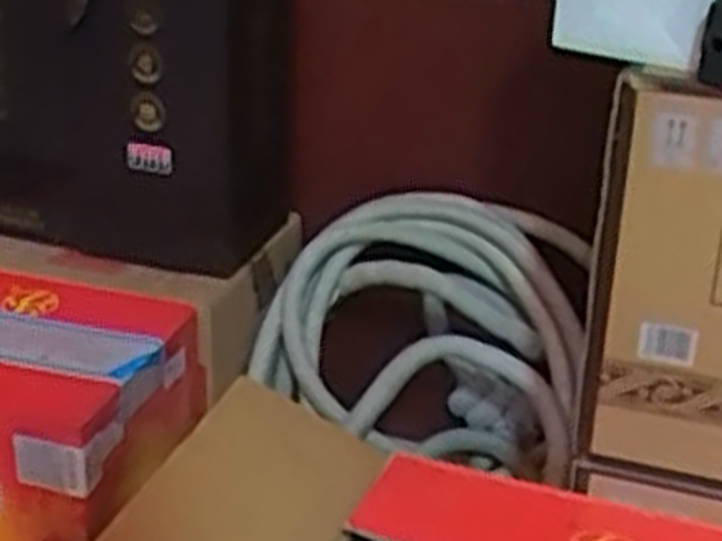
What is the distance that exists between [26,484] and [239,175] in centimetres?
35.9

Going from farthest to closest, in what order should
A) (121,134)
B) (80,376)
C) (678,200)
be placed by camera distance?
(121,134)
(80,376)
(678,200)

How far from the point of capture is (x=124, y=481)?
1.242 m

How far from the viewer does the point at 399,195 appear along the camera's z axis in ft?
4.209

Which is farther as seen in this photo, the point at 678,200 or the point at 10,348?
the point at 10,348

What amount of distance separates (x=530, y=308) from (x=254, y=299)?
293mm

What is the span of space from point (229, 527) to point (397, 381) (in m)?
0.436

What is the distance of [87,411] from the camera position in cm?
104.2

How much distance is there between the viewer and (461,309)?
4.229 ft

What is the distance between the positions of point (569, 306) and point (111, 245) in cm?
48.1

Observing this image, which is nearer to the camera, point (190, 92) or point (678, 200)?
point (678, 200)

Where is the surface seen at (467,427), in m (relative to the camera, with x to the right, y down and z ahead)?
(0.120, 0.176, 1.364)

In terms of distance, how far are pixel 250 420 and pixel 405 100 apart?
39.5 centimetres

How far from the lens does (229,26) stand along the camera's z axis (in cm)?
114.2

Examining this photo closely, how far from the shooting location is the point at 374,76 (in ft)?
3.931

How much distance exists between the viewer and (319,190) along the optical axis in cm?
133.0

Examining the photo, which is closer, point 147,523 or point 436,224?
point 147,523

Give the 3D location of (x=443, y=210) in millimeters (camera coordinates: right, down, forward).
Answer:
(88, -65, 1296)

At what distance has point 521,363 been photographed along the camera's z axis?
123.1 centimetres

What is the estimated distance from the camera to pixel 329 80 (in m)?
1.245

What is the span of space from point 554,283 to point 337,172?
25.8 cm

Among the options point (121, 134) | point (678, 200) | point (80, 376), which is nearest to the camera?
point (678, 200)

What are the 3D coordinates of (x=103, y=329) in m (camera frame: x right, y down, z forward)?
(-0.244, 0.056, 1.149)
